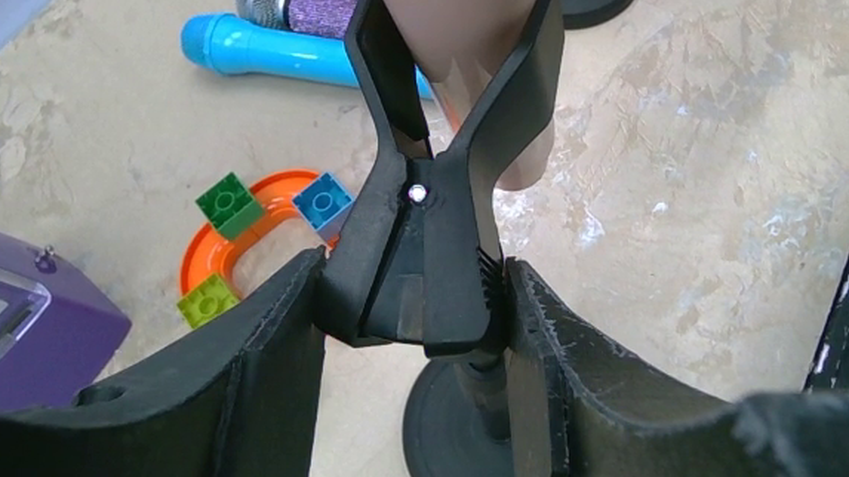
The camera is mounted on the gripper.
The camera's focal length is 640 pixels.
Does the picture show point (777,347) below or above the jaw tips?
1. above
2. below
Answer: 2.
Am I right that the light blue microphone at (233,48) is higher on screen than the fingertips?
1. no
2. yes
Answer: 2.
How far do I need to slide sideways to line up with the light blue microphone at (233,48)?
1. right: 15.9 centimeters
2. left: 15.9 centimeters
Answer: 2.
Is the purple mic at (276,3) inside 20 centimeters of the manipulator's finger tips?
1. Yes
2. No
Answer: 2.
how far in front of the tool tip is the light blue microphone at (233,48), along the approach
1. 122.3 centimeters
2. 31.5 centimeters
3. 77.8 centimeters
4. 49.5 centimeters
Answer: 2.
